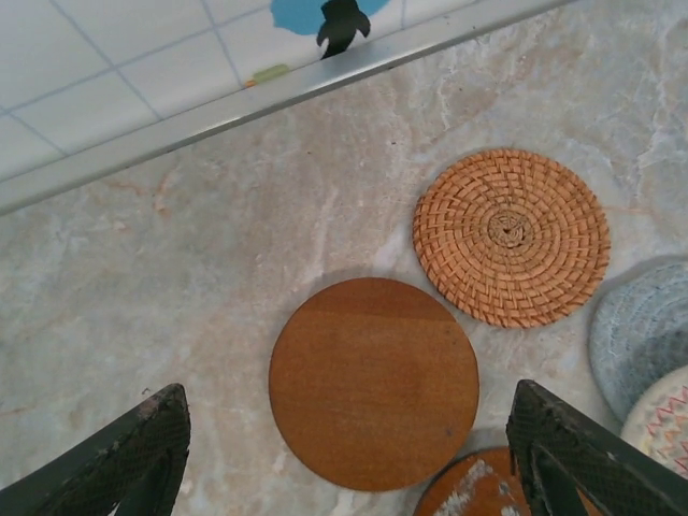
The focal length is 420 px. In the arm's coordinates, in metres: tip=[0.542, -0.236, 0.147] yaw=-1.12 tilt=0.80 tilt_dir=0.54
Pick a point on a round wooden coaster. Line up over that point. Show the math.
Round wooden coaster: at (373, 384)
Where the gripper would land: (371, 400)
Offset right in the image: about 0.001 m
Offset up in the image: about 0.009 m
Image right, in the arm's axes = (cos(yaw), sin(yaw)) = (cos(-1.12), sin(-1.12)) = (0.436, -0.900)
Image up, in the arm's axes = (-sin(yaw), cos(yaw)) = (0.900, 0.436)
Move = offset right * image right + offset up * image up = 0.001 * (0.436, -0.900) + 0.009 * (0.900, 0.436) = (0.009, 0.003) m
Target = tip + move = (0.542, -0.236) + (0.009, 0.003) = (0.551, -0.233) m
Distance to move = sqrt(0.009^2 + 0.003^2) = 0.009 m
Already lined up (within 0.02 m)? 0.009 < 0.02, so yes
